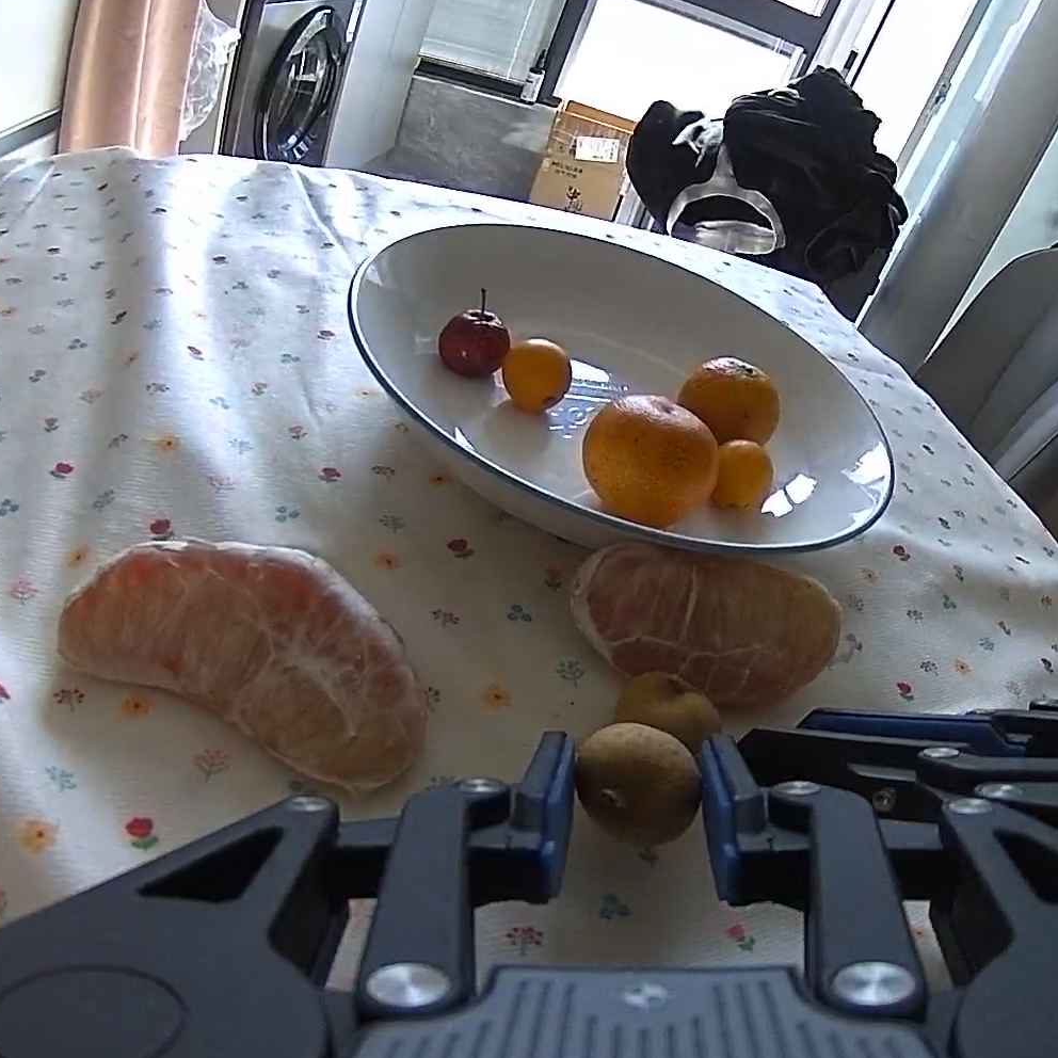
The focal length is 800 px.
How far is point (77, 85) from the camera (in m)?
0.741
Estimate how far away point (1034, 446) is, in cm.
89.1
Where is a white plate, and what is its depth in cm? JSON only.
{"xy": [636, 322], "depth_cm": 35.0}
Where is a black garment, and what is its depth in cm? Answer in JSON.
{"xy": [801, 144], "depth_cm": 107.7}
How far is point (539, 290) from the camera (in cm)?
33.0
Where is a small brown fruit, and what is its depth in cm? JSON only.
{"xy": [636, 779], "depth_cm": 13.7}
